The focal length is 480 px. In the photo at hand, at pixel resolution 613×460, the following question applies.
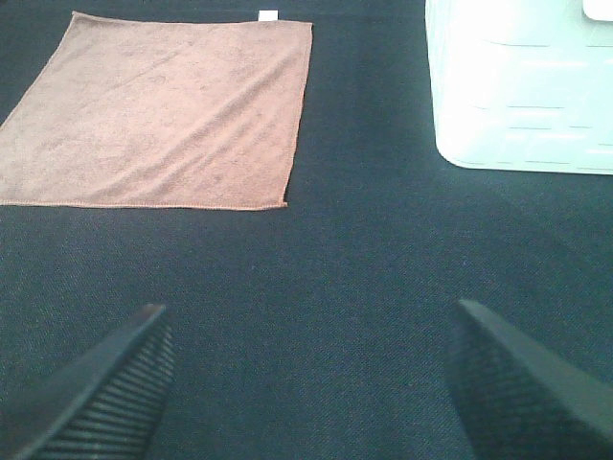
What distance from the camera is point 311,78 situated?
0.563 metres

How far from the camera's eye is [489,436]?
99 millimetres

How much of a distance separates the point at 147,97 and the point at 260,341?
329mm

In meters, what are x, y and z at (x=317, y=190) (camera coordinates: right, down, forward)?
(0.010, -0.022, 0.459)

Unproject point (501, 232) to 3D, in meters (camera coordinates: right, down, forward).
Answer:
(0.170, 0.017, 0.422)

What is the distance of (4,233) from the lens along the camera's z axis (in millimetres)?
439

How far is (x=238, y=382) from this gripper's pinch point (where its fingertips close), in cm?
25.2

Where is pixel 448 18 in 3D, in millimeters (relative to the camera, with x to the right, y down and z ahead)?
(122, -167, 415)

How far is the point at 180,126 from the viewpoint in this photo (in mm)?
519

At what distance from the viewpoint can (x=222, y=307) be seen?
1.268 feet

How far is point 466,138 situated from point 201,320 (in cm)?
27.9

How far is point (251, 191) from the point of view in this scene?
1.511 feet

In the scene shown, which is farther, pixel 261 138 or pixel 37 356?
pixel 261 138

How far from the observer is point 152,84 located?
565 millimetres

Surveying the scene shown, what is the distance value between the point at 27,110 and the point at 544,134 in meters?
0.535

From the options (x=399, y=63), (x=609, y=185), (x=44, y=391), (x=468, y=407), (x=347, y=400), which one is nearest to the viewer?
(x=44, y=391)

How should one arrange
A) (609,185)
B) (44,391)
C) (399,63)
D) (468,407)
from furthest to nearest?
1. (399,63)
2. (609,185)
3. (468,407)
4. (44,391)

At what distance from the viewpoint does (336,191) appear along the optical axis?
457mm

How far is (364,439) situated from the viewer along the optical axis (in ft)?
1.062

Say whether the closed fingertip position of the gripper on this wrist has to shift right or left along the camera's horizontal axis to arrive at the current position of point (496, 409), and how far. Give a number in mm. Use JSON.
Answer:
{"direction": "right", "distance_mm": 37}

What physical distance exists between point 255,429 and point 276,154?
0.860ft

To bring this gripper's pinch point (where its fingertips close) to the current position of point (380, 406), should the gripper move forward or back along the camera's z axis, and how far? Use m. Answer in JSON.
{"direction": "forward", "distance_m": 0.216}

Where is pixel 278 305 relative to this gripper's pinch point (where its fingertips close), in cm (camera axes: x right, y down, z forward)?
(-2.3, 4.3, 26.6)

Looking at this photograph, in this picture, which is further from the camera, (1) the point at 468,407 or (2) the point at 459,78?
(2) the point at 459,78

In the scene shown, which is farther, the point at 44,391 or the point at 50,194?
the point at 50,194

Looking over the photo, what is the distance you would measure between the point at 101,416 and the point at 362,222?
0.363m

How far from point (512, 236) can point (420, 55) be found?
271 mm
